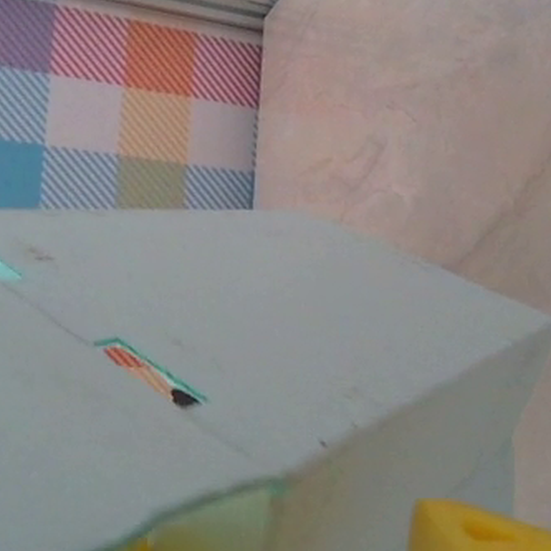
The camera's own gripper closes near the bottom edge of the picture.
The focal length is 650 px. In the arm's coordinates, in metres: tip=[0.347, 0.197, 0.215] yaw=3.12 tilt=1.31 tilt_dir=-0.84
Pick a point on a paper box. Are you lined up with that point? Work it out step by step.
Paper box: pixel (38, 417)
Spot straight below the gripper: right of the picture
Error right in the picture ≈ 0.007 m (measured in the arm's xy plane; from this camera angle, the point appears left of the landing spot)
Error up in the picture ≈ 0.015 m
Picture right, in the arm's axes = (cos(yaw), sin(yaw)) = (cos(3.12), sin(3.12)) = (-1.000, 0.022)
Picture up, in the arm's axes = (-sin(yaw), cos(yaw)) = (-0.022, -1.000)
Move = error right · picture right + error up · picture up = 0.007 · (-1.000, 0.022) + 0.015 · (-0.022, -1.000) = (-0.007, -0.015) m
New position = tip + move = (0.347, 0.197) + (-0.007, -0.015) = (0.340, 0.182) m
Length of the move = √((-0.007)² + (-0.015)²) = 0.017 m
Lined up (within 0.02 m)? 0.017 < 0.02, so yes
